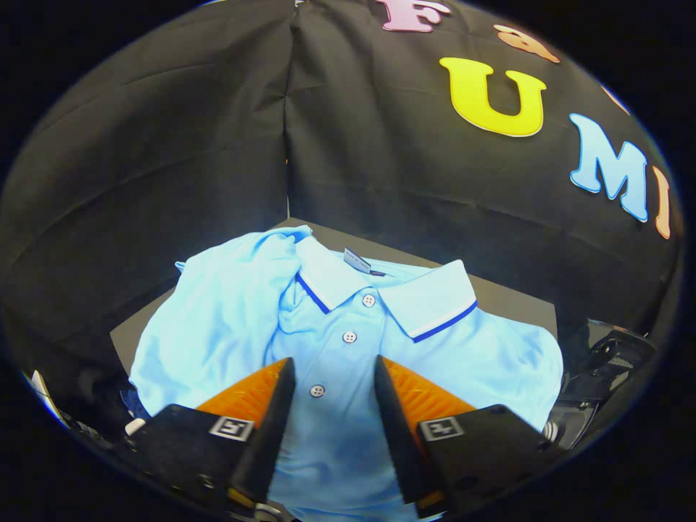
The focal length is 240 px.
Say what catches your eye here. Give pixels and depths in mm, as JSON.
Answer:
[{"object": "dark desk", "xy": [508, 297], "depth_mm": 224}, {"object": "collar", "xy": [428, 297], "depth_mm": 178}, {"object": "shirt", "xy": [341, 348], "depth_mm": 155}]

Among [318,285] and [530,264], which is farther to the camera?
[530,264]

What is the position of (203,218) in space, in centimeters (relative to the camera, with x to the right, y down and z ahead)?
(-40.8, -14.3, 57.6)

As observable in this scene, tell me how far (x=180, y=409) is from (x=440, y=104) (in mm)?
796

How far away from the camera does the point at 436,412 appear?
76 millimetres

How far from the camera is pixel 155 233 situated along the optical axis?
1.586 feet

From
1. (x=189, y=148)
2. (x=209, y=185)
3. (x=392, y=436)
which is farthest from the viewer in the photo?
(x=209, y=185)

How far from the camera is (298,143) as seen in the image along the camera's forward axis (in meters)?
0.640

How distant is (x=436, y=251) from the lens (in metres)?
0.780

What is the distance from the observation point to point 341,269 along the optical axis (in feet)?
0.684

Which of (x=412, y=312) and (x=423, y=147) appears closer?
(x=412, y=312)

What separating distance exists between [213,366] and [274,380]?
0.060 m

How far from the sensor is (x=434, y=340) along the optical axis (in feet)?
0.510

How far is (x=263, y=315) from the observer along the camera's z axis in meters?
0.175

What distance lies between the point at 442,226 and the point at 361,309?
2.097 ft

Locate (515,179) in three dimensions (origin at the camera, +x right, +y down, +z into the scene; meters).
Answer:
(0.487, -0.277, 0.521)

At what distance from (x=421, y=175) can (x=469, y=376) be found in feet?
2.167

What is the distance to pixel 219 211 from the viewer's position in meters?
0.600
